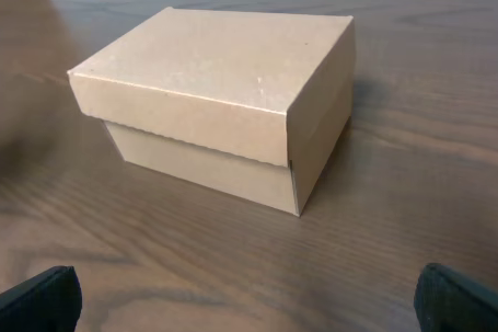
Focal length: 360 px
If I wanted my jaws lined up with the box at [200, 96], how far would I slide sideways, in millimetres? 29 millimetres left, more or less.
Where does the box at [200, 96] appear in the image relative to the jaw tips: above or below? In the image, the box at [200, 96] is above the jaw tips.
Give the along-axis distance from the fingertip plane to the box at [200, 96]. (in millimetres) Something like 153 millimetres.
